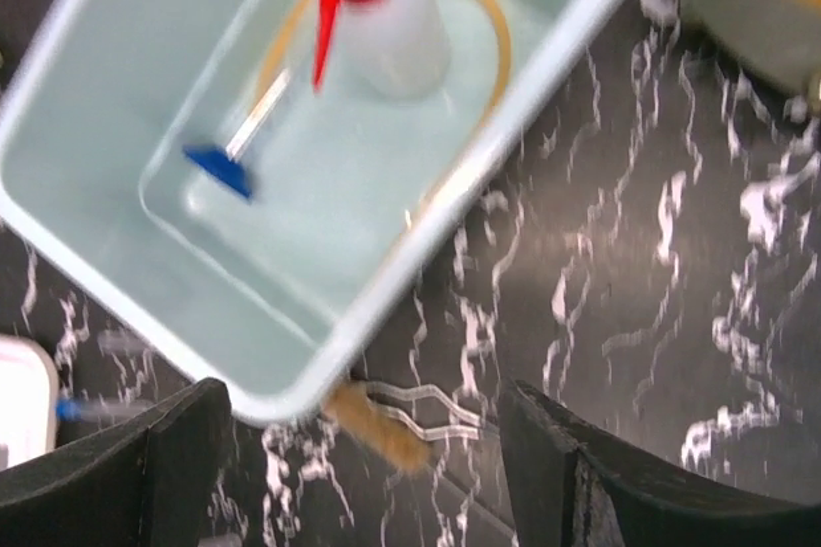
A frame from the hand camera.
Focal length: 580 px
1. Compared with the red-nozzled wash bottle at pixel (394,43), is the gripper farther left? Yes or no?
yes
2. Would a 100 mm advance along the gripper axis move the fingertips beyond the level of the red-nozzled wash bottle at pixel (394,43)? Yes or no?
no
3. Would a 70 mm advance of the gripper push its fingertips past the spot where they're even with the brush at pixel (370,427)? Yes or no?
no
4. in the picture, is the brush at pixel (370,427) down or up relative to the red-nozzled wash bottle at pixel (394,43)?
down
